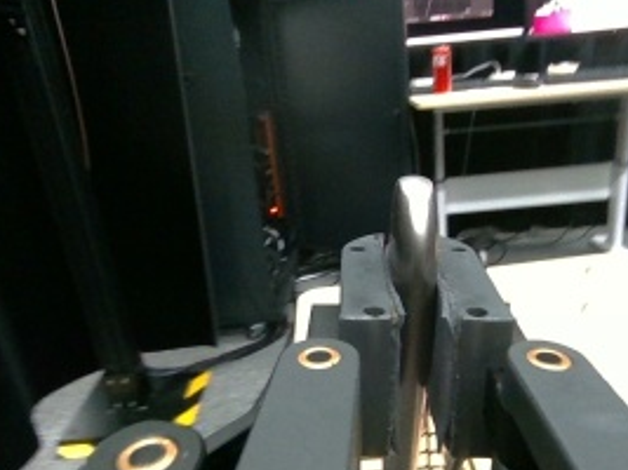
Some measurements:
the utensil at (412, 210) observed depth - 0.09 meters
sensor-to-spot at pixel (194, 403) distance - 1.47 meters
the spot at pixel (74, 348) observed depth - 1.37 meters
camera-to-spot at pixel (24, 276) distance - 1.22 meters
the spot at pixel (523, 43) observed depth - 1.96 meters
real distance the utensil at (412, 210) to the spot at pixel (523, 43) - 2.17 meters
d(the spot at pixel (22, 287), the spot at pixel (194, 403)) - 0.55 meters
